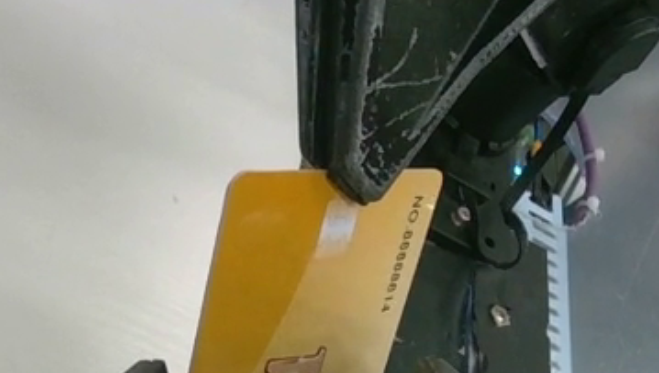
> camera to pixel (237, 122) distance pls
15.0 in
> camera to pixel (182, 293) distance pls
12.3 in
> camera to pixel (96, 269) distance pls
11.7 in
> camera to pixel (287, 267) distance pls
5.2 in
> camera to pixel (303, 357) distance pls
5.6 in
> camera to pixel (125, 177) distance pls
12.9 in
